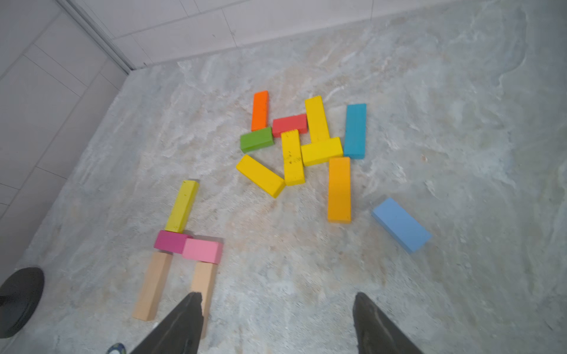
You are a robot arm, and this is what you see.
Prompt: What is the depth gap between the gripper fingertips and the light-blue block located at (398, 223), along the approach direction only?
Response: 0.14 m

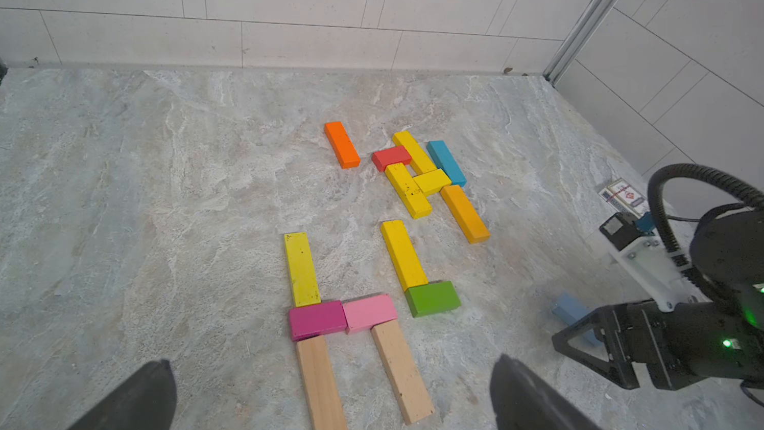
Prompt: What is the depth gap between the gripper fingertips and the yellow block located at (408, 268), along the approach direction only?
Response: 0.26 m

